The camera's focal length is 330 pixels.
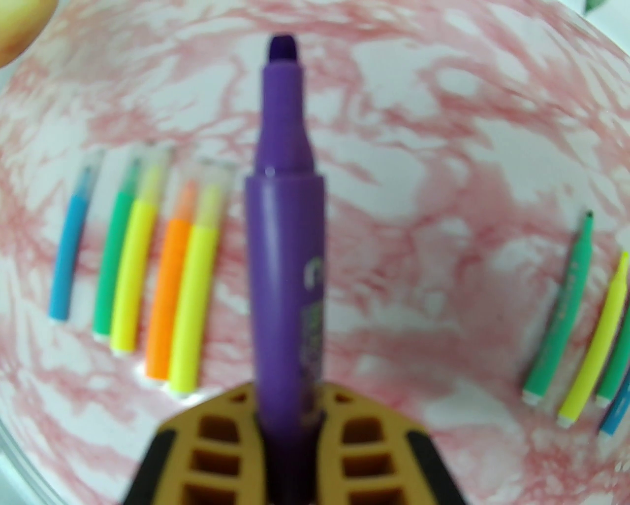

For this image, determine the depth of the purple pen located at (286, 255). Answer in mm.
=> 56
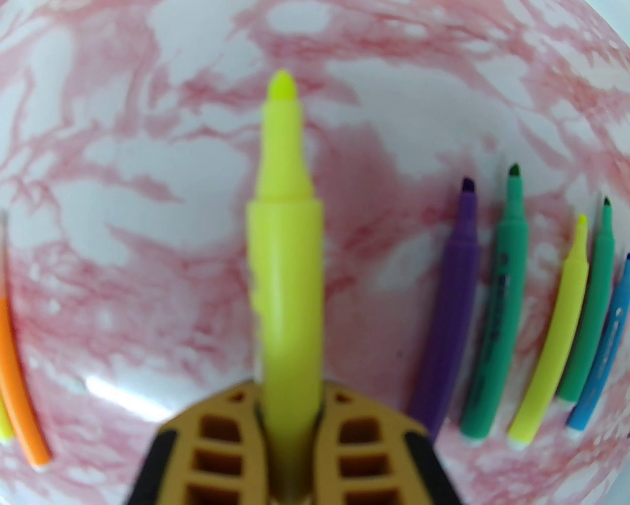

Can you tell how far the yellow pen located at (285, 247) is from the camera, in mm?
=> 63
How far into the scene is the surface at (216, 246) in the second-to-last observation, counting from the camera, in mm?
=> 182
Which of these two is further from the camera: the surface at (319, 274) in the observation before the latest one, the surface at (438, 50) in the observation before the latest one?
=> surface at (438, 50) in the observation before the latest one
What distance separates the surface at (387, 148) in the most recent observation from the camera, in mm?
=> 120
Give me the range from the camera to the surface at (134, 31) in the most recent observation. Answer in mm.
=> 120
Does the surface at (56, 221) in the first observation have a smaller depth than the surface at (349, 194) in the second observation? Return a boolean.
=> false
